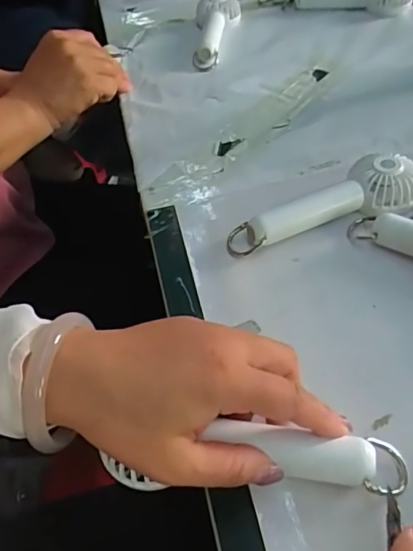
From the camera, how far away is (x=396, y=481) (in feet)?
0.896

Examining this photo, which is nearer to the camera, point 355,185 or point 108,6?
point 355,185

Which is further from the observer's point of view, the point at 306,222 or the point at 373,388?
the point at 306,222

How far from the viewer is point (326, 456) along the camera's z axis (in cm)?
26.9

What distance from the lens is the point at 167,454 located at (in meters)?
0.239

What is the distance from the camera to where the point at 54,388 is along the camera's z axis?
0.785 ft

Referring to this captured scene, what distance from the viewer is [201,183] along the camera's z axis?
0.460m

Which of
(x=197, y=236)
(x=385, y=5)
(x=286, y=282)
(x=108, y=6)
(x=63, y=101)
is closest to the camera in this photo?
(x=286, y=282)

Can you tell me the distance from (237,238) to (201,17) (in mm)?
413

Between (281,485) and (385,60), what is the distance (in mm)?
502

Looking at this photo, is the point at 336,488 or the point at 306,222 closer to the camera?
the point at 336,488

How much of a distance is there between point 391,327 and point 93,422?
206 millimetres

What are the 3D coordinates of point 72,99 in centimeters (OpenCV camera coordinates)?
(-13.2, -17.4, 50.9)

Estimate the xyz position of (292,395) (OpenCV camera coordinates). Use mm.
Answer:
(43, 59, 256)

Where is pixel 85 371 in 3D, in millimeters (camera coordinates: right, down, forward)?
(-56, 45, 240)

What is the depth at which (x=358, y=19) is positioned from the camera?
2.208 feet

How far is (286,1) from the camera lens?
714mm

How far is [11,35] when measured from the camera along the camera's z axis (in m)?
1.213

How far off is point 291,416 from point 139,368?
0.261ft

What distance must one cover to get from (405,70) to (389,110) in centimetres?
9.5

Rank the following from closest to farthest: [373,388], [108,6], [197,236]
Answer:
[373,388]
[197,236]
[108,6]

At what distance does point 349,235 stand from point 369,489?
0.199 m

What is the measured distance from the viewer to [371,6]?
674mm
